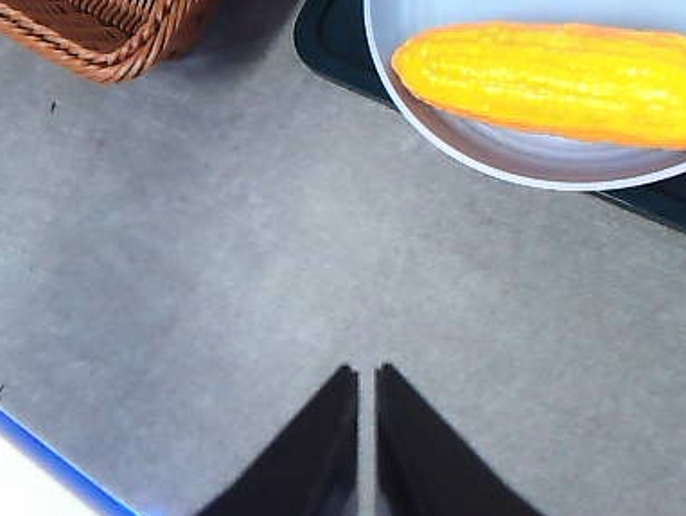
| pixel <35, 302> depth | 44 cm |
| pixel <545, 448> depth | 33 cm |
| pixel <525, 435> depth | 34 cm |
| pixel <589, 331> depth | 33 cm |
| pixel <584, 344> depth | 33 cm |
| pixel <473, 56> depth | 32 cm |
